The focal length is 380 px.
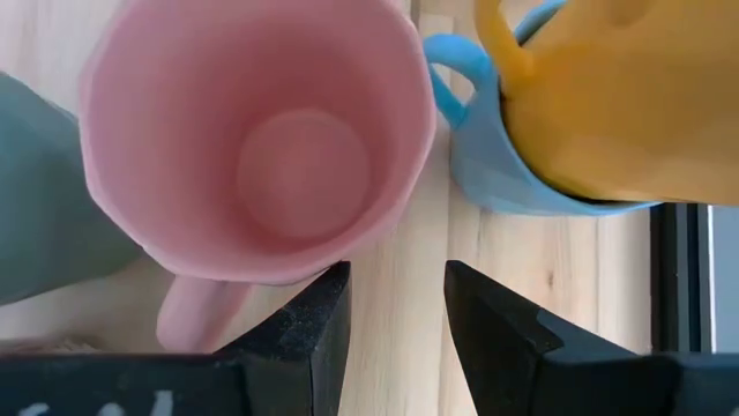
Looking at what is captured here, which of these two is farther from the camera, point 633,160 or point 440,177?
point 440,177

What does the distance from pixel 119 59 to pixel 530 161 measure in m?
0.138

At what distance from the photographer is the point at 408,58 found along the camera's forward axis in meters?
0.103

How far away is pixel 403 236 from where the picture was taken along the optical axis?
0.232 meters

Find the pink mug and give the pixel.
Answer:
(254,140)

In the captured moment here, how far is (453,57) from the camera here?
0.159m

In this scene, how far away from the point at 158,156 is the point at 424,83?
8.3 centimetres

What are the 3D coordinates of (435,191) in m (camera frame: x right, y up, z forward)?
(0.044, 0.011, 0.236)

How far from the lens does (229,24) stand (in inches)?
4.62

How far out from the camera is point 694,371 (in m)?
0.035

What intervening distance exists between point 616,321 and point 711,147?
18.8cm

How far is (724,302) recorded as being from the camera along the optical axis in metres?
0.229

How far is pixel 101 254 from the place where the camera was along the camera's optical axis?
6.16 inches

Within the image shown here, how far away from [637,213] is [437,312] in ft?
0.477

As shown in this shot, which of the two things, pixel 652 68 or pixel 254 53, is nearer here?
pixel 652 68

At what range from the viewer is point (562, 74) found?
0.362ft

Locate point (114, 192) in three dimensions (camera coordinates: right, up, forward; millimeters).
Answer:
(-62, 4, 92)

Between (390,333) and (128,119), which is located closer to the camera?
(128,119)
